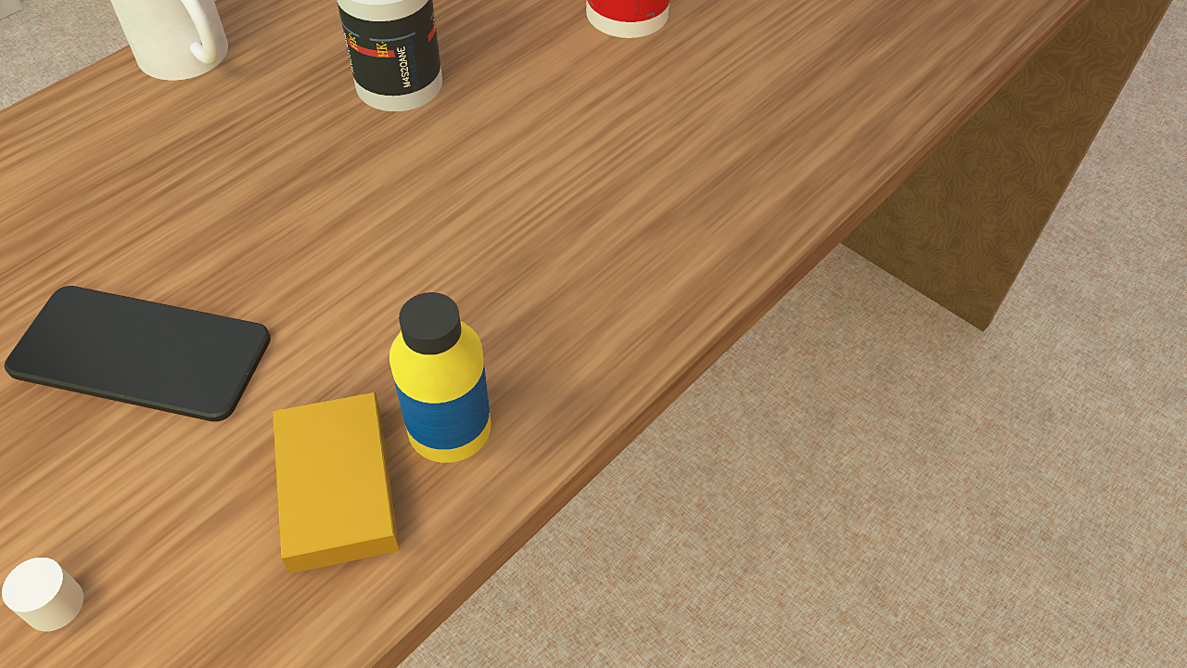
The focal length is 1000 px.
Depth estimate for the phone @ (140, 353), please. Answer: Estimated at 60.1 centimetres.
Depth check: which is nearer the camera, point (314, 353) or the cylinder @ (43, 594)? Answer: That's the cylinder @ (43, 594).
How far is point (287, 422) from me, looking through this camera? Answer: Its depth is about 55.9 centimetres.
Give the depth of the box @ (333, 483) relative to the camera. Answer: Roughly 53.7 centimetres.
